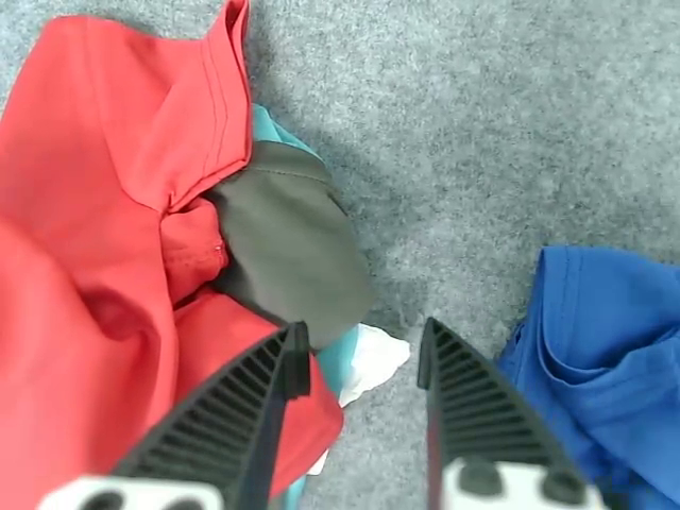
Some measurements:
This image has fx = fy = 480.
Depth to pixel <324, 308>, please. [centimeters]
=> roughly 17.3 centimeters
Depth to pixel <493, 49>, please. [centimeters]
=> roughly 24.4 centimeters
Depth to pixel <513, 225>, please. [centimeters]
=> roughly 25.0 centimeters
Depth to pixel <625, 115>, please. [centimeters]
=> roughly 24.6 centimeters
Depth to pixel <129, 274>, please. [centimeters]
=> roughly 16.1 centimeters
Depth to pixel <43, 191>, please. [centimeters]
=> roughly 22.0 centimeters
